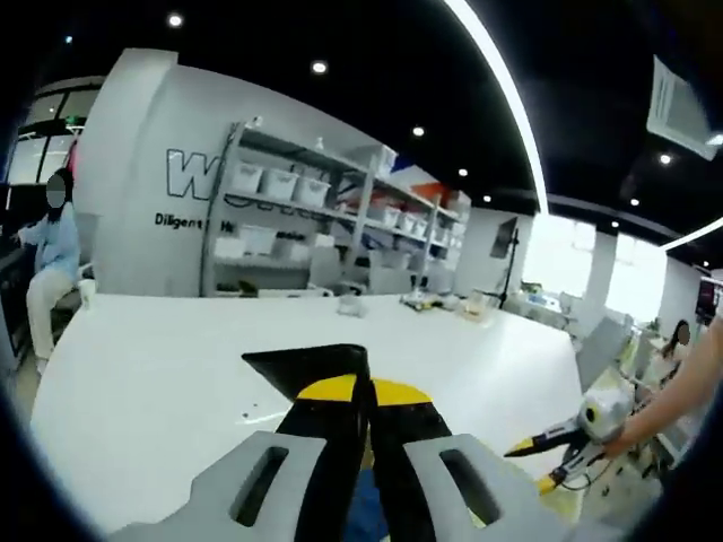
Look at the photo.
please estimate depth for the surface at 227,447
Use feet. Format: JSON
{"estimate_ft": 0.8}
the depth at the surface at 444,303, in feet? Format: JSON
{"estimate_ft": 4.4}
Which one's nearer, the surface at 296,203 or the surface at 401,285? Format: JSON
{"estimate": "surface at 401,285"}
So how far away from us is the surface at 393,260 in this picture, in feet? Format: JSON
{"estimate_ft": 11.8}
